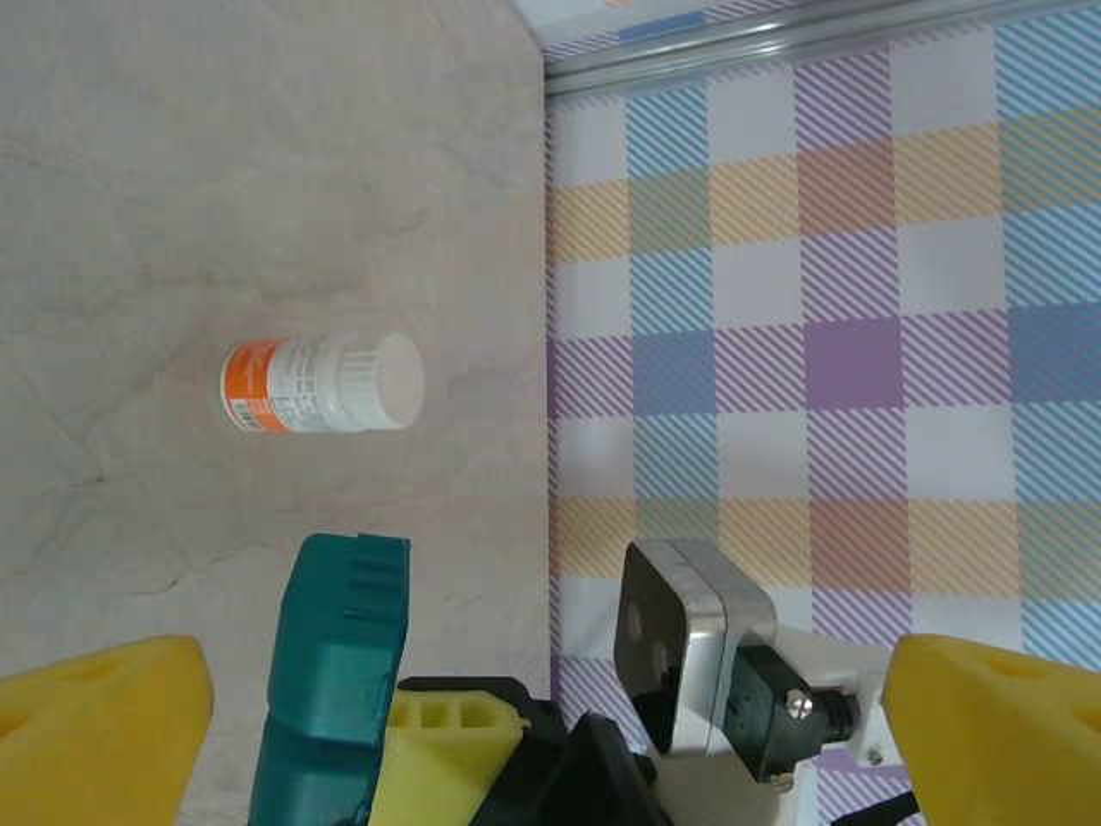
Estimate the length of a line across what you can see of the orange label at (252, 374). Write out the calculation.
Physical span ≈ 4.0 cm
Edge pixels: (250, 341), (257, 431)
Span in pixels = √((257 − 250)² + (431 − 341)²) = 90 px
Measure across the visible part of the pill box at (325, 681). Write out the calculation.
Physical span ≈ 2.3 cm
Edge pixels: (271, 672), (393, 693)
Span in pixels = √((393 − 271)² + (693 − 672)²) = 124 px
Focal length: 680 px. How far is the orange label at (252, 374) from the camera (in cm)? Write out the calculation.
Depth = focal length × physical span ÷ span in pixels = 680 × 4.0 ÷ 90 = 30.2 cm
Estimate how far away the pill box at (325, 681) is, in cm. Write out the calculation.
Depth = focal length × physical span ÷ span in pixels = 680 × 2.3 ÷ 124 = 12.6 cm
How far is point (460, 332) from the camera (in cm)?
52.0
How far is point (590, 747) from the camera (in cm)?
17.9
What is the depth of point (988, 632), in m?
0.61
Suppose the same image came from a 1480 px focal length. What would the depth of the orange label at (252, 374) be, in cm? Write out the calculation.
Depth = focal length × physical span ÷ span in pixels = 1480 × 4.0 ÷ 90 = 65.8 cm
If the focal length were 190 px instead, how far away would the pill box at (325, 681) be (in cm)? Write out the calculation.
Depth = focal length × physical span ÷ span in pixels = 190 × 2.3 ÷ 124 = 3.5 cm
